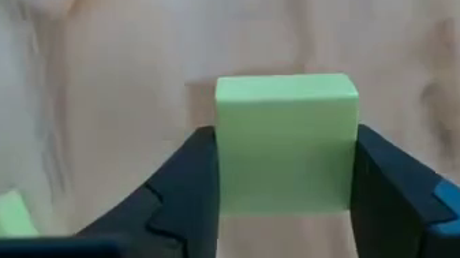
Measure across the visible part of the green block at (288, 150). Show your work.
Physical size ≈ 3.1 cm
Opposite edges: (286, 76), (290, 211)
Apparent size = √((290 − 286)² + (211 − 76)²) = 135 px
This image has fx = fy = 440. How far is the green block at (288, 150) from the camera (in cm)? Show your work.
Distance from the camera = focal length × physical size / apparent size = 440 × 3.1 / 135 = 10.1 cm
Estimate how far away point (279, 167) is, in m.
0.100
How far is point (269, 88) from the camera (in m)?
0.100
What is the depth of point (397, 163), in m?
0.083
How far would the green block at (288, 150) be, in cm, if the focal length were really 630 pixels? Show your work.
Distance from the camera = focal length × physical size / apparent size = 630 × 3.1 / 135 = 14.5 cm
